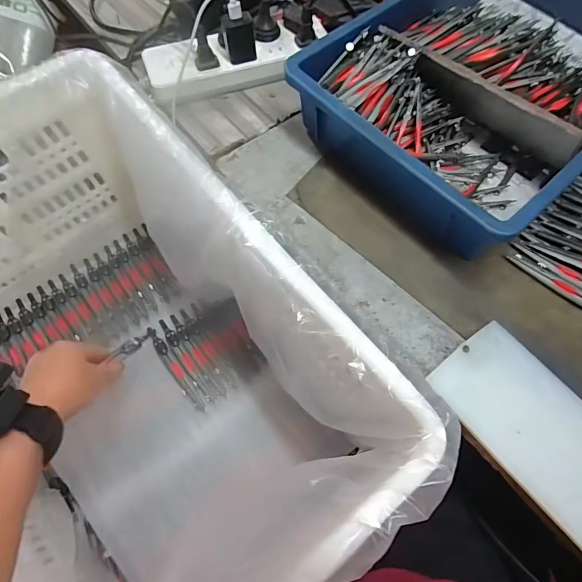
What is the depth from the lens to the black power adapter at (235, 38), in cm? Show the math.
Opposite edges: (244, 12), (244, 63)
Physical size across the line of sight ≈ 6.0 cm
Size in the image = 63 - 12 = 51 px
Focal length ≈ 390 px
Depth = focal length * physical size / size in the image = 390 * 6.0 / 51 = 45.9 cm
